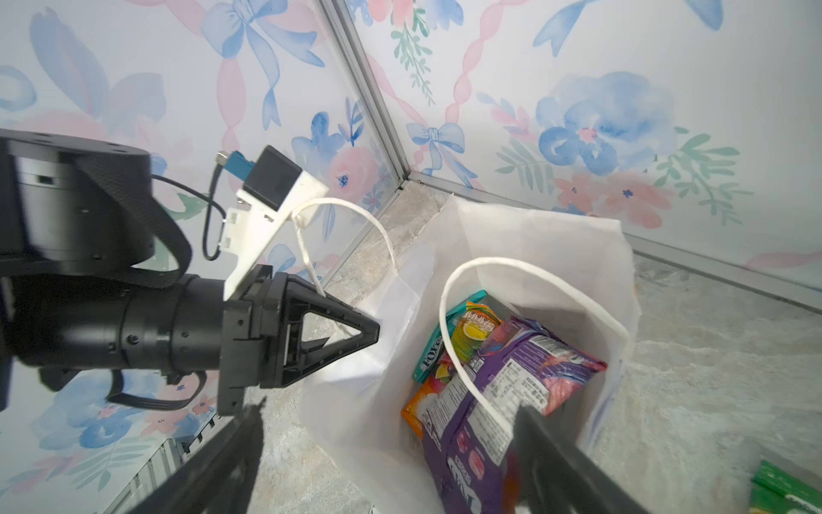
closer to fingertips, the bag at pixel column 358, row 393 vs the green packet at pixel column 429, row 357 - The bag.
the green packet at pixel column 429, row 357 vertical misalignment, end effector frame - Down by 158 mm.
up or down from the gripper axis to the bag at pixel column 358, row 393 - Down.
